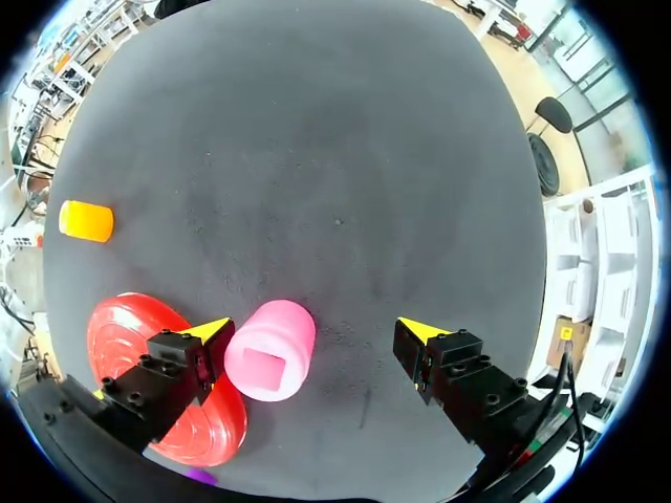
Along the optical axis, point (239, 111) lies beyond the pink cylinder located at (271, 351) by 0.06 meters.
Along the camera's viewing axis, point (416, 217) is 0.13 meters out.
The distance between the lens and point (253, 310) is 0.13 meters.
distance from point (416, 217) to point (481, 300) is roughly 0.08 meters
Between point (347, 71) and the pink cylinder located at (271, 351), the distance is 0.20 meters.
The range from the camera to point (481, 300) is 0.12 meters.
